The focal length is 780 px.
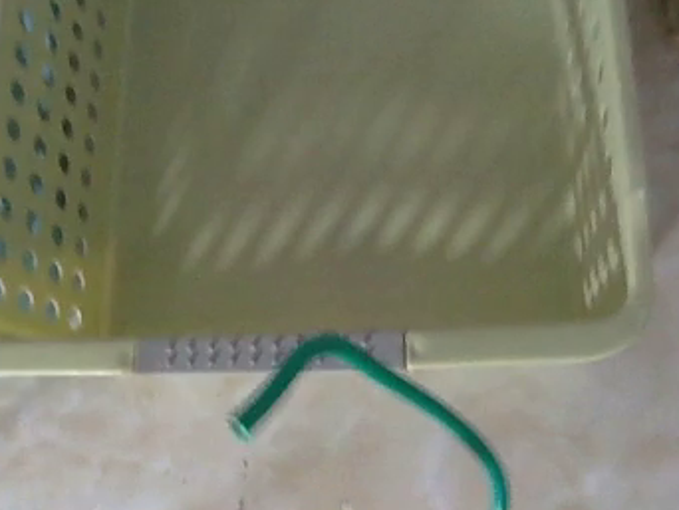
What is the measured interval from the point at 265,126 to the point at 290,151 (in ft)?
0.056

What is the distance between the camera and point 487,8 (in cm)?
32.5

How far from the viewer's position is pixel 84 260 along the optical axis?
1.021 feet

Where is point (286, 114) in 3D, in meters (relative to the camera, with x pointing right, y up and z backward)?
(-0.022, 0.059, -0.331)

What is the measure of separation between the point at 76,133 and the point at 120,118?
0.036m

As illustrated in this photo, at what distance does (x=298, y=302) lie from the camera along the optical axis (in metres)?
0.307

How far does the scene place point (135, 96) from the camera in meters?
0.349

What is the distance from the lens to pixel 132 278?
0.324 metres

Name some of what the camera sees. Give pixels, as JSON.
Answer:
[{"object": "green cable", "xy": [463, 433]}]

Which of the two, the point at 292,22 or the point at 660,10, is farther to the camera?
the point at 292,22

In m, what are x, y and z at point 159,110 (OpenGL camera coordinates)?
(-0.079, 0.064, -0.344)

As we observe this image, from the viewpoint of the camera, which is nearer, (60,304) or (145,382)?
(60,304)

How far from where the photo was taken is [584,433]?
0.275 m

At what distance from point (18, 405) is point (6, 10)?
0.158 meters

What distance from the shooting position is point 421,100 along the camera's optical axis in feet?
1.049

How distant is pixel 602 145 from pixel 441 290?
0.086 meters

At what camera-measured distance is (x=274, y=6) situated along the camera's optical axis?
34.7 centimetres

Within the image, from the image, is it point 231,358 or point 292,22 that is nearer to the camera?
point 231,358
